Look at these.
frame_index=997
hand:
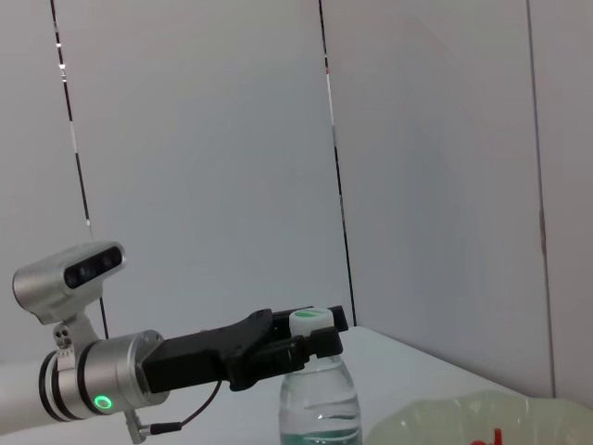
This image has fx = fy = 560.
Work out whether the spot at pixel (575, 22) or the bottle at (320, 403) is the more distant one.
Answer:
The spot at pixel (575, 22), it's more distant.
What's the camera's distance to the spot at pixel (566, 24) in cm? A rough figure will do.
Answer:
It's about 55 cm away.
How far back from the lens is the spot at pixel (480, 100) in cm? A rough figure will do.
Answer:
Estimated at 66 cm.
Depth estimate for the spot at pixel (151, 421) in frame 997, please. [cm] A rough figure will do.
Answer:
69 cm.
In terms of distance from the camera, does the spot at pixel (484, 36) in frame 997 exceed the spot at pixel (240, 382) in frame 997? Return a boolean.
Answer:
True
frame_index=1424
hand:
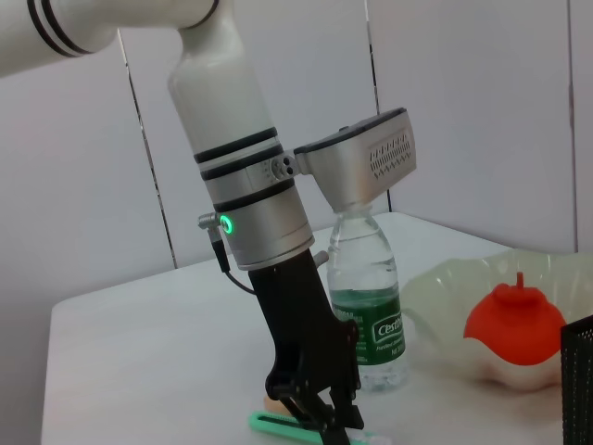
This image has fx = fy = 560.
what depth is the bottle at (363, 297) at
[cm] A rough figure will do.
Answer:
The depth is 46 cm.
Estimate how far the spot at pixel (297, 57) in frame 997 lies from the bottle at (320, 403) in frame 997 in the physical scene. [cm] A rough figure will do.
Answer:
Close to 65 cm.
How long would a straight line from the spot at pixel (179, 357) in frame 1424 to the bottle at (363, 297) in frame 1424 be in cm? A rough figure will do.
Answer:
The distance is about 25 cm.
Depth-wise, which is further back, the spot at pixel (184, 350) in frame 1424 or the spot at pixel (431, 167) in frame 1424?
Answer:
The spot at pixel (431, 167) in frame 1424 is the farther one.
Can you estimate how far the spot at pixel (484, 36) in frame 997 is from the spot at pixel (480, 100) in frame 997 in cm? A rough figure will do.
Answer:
Best guess: 7 cm.
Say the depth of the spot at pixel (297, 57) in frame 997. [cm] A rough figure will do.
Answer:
91 cm from the camera.
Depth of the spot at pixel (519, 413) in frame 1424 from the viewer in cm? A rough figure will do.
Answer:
I'd say 43 cm.
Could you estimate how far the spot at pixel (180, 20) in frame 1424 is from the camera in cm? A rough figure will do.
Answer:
I'd estimate 33 cm.
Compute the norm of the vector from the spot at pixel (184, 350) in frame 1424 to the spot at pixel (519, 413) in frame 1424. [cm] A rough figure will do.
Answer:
Best guess: 35 cm.
